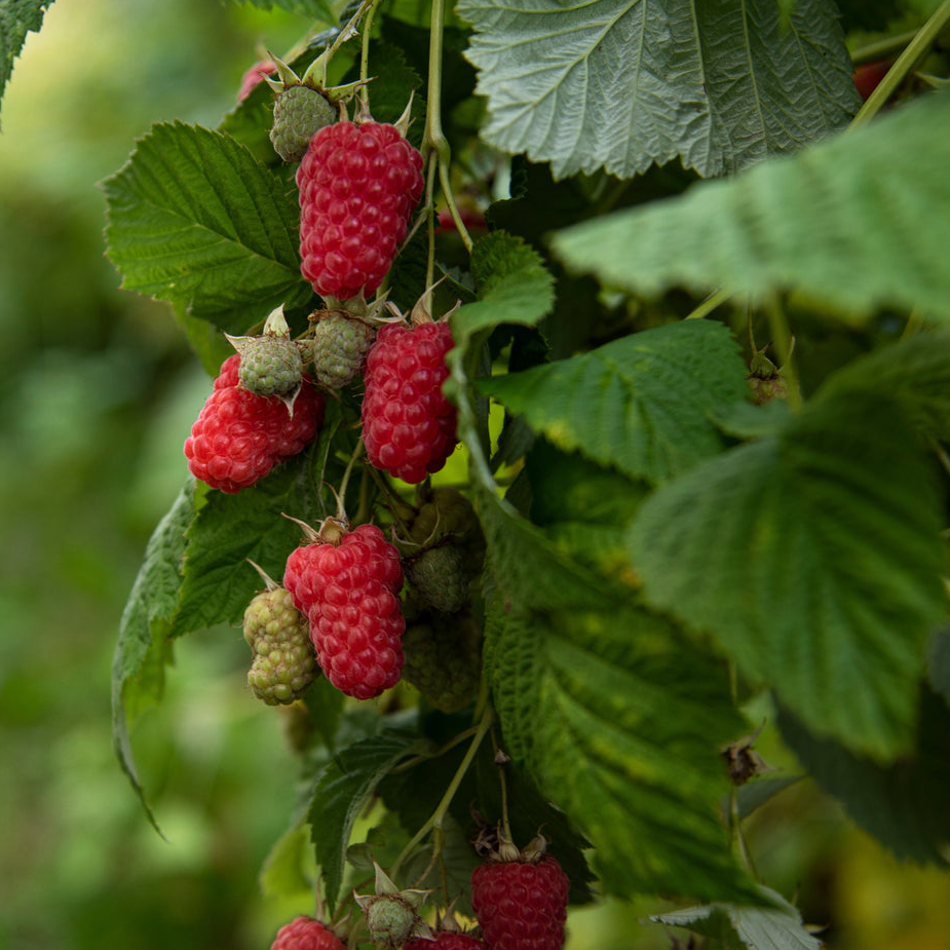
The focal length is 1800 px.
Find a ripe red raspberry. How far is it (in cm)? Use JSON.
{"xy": [356, 204], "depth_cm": 24.4}
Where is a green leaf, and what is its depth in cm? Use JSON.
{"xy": [632, 21], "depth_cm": 26.5}
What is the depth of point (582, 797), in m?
0.22
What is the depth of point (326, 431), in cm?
27.3
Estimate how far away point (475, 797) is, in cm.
29.0
